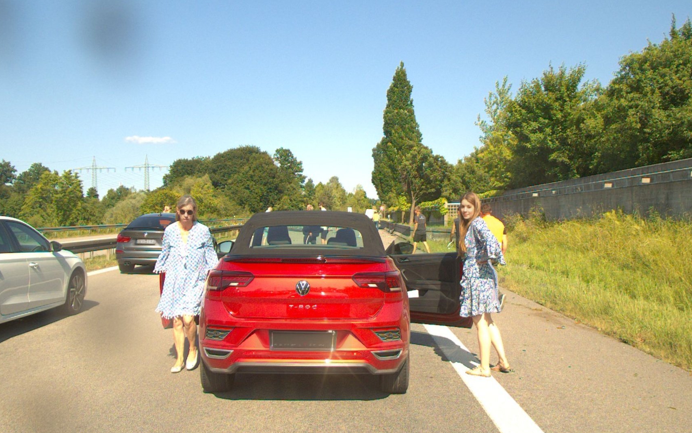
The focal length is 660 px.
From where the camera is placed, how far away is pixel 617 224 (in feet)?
59.3

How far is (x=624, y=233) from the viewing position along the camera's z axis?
16.9m

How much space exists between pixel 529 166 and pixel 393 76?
3475 cm

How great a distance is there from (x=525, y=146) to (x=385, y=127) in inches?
1323

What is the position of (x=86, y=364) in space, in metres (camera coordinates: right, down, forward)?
(-2.65, 1.44, 6.71)

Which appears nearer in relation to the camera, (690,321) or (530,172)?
(690,321)

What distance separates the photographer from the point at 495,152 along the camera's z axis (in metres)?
38.1

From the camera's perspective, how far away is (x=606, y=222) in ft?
61.2

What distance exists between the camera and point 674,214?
16806 mm

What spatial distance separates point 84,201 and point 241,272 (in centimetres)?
7095

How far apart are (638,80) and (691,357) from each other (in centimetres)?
1464

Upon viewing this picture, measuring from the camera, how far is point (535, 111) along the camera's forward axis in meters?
28.1

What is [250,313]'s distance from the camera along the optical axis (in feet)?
16.6

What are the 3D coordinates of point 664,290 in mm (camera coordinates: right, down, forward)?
(5981, 1314, 12273)

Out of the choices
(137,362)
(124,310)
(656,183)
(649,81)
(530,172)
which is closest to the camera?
(137,362)

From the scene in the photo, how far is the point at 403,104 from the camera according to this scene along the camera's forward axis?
207ft

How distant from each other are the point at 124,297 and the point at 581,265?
37.2ft

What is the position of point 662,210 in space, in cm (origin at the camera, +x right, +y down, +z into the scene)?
(849, -16, 1757)

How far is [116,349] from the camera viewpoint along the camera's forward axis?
7551 mm

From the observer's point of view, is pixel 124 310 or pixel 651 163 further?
pixel 651 163

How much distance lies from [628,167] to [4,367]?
21.1 metres

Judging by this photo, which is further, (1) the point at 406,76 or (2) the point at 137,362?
(1) the point at 406,76

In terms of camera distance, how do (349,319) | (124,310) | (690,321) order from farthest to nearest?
(124,310) → (690,321) → (349,319)
